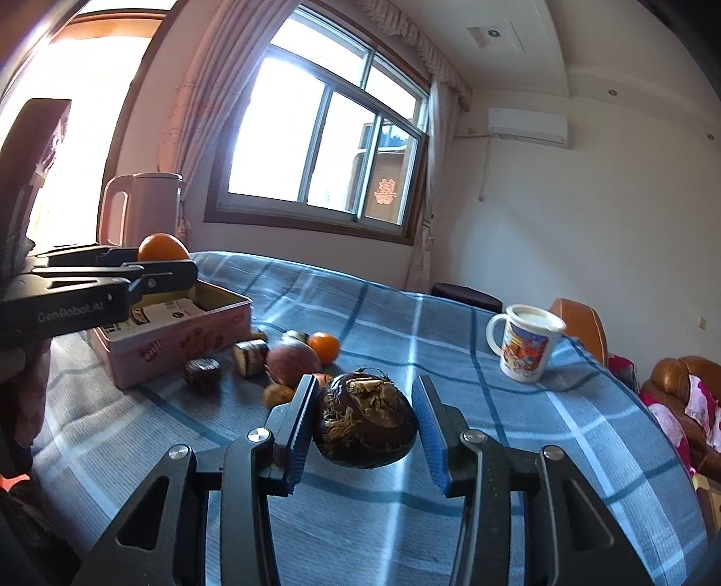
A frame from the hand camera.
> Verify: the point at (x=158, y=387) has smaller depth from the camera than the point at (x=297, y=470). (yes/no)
no
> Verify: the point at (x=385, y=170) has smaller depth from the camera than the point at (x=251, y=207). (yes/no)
no
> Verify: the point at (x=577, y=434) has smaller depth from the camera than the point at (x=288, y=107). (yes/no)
yes
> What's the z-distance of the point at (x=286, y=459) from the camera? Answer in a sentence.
It's 67mm away.
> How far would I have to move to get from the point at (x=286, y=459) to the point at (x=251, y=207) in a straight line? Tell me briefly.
~1492mm
